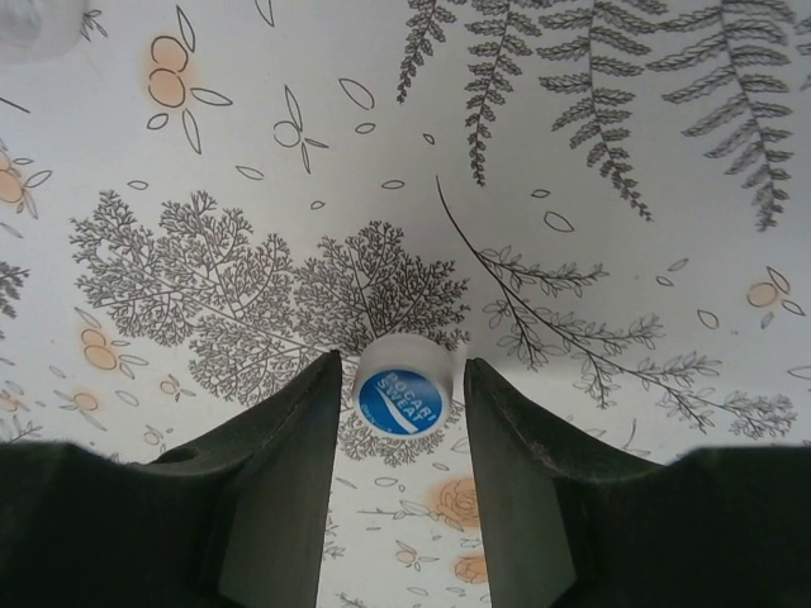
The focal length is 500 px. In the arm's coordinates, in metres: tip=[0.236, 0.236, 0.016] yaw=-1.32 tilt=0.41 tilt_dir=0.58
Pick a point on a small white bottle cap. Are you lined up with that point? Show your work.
Small white bottle cap: pixel (403, 380)
Going straight down, the gripper lands at: (402, 366)
Offset right in the image ≈ 0.002 m
Offset up in the image ≈ 0.004 m
Image right, in the arm's axes = (cos(yaw), sin(yaw)) = (cos(-1.32), sin(-1.32)) = (0.248, -0.969)
Image up, in the arm's axes = (-sin(yaw), cos(yaw)) = (0.969, 0.248)
Move = offset right * image right + offset up * image up = 0.002 * (0.248, -0.969) + 0.004 * (0.969, 0.248) = (0.004, -0.001) m
New position = tip + move = (0.236, 0.236) + (0.004, -0.001) = (0.240, 0.235) m
Length of the move = sqrt(0.004^2 + (-0.001)^2) = 0.004 m
Lined up (within 0.02 m)? 0.004 < 0.02, so yes
